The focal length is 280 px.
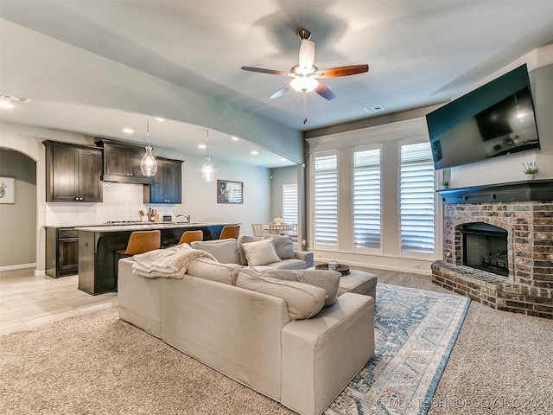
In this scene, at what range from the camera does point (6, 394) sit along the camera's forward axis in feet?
6.19

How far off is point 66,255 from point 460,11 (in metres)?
6.76

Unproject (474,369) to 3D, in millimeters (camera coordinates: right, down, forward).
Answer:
(1509, 1233, 2141)

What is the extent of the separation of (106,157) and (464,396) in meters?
6.69

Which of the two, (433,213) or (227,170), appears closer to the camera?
(433,213)

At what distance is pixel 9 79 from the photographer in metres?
2.57

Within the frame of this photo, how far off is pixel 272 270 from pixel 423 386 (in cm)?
131

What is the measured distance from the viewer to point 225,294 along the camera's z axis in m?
2.03

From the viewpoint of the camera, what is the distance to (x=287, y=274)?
2072 millimetres

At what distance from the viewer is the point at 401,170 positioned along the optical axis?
545 centimetres

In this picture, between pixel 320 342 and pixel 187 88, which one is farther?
pixel 187 88

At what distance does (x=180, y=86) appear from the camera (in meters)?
3.96

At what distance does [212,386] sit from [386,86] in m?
4.30

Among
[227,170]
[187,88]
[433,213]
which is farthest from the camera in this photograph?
[227,170]

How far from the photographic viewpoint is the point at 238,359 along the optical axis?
1933 millimetres

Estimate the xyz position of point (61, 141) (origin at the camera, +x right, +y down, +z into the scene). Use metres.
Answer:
(-4.17, -1.28, 5.47)

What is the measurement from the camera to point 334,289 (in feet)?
6.60

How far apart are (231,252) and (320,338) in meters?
2.39

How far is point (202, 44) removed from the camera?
3.00 metres

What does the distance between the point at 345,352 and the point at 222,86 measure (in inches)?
144

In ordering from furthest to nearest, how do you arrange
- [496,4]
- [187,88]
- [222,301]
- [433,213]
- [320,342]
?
1. [433,213]
2. [187,88]
3. [496,4]
4. [222,301]
5. [320,342]

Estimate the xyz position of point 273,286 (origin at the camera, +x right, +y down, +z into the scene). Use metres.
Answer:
(-0.02, 0.54, 1.91)

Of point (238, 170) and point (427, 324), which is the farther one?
point (238, 170)
